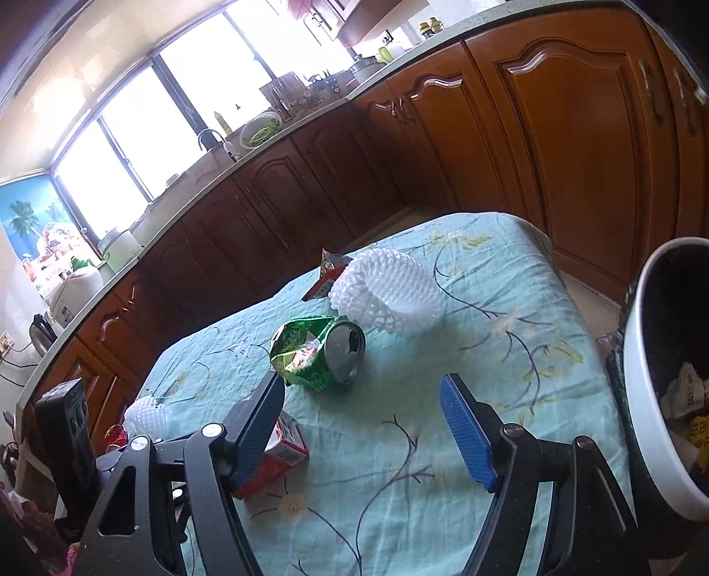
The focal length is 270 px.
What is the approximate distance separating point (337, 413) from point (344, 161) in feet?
4.305

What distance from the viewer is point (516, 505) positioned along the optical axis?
0.144 ft

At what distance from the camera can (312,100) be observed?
1293 millimetres

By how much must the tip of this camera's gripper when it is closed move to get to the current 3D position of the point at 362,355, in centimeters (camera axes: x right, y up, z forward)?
(0.0, -0.6, 9.2)

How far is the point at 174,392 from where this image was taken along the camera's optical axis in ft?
1.197

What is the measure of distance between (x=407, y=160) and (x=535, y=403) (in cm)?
116.8

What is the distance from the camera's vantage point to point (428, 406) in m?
0.166

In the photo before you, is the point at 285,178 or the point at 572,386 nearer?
the point at 572,386

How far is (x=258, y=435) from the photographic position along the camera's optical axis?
8.4 centimetres

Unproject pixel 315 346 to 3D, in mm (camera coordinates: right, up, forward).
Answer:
(-37, -35, 220)

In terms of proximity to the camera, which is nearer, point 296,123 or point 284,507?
point 284,507

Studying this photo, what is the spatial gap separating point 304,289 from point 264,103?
5.556 feet

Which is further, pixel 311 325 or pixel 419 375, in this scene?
pixel 311 325

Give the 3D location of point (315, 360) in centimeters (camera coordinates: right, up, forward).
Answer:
(-3.2, -4.0, 18.9)

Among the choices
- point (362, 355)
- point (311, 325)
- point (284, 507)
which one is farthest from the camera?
point (311, 325)

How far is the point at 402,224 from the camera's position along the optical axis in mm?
1409

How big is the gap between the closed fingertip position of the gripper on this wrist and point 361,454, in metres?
0.072

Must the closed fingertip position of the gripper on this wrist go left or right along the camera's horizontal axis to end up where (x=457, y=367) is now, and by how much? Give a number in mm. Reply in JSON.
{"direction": "right", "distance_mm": 65}

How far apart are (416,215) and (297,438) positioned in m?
1.359

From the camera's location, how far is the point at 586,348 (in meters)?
0.125

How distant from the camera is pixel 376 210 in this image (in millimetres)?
1416

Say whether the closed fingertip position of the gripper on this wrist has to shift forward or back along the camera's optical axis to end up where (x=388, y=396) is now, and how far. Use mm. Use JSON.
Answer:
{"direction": "forward", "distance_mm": 58}

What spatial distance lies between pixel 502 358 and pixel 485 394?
0.091ft

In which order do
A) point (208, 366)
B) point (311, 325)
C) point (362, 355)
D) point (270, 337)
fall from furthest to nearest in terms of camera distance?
point (208, 366) > point (270, 337) > point (311, 325) > point (362, 355)

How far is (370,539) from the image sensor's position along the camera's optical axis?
0.375 feet

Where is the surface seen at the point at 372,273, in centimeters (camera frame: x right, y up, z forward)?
(0.8, 2.0, 17.6)

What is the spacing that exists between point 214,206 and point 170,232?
0.911 ft
